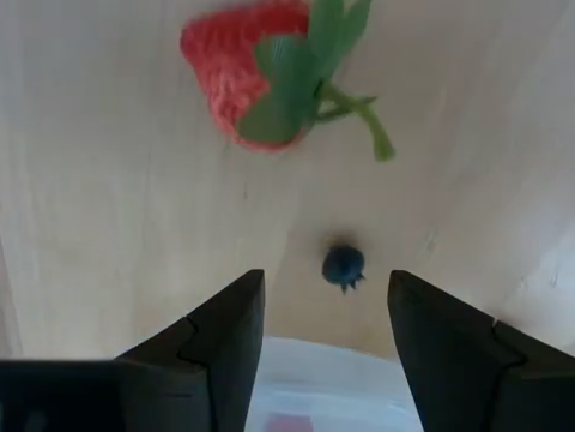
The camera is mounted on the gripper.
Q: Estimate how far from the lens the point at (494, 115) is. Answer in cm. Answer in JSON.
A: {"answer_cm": 12}
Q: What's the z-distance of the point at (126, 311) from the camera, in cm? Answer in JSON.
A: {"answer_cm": 16}
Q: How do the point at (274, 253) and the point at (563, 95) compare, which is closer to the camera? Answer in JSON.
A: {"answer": "point at (563, 95)"}
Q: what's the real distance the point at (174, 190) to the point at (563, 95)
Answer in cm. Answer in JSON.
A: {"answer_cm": 12}
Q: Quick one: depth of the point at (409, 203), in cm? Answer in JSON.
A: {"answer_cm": 13}
